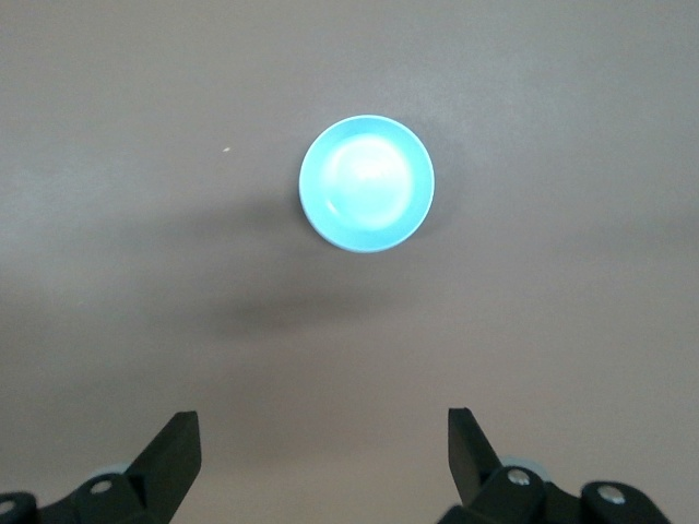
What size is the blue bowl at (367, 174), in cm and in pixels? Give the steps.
Actual size ≈ 12.5 cm
Opposite edges: (366, 116), (366, 251)
Size in the image = 251 − 116 = 135 px
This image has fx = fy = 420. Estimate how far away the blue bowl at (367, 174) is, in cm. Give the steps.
Depth = focal length × actual size / size in the image = 420 × 12.5 / 135 = 38.9 cm
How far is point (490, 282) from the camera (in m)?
0.439
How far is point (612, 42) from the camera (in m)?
0.390
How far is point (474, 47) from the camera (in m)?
0.395
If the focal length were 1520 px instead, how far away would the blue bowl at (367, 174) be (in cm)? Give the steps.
Depth = focal length × actual size / size in the image = 1520 × 12.5 / 135 = 140.7 cm
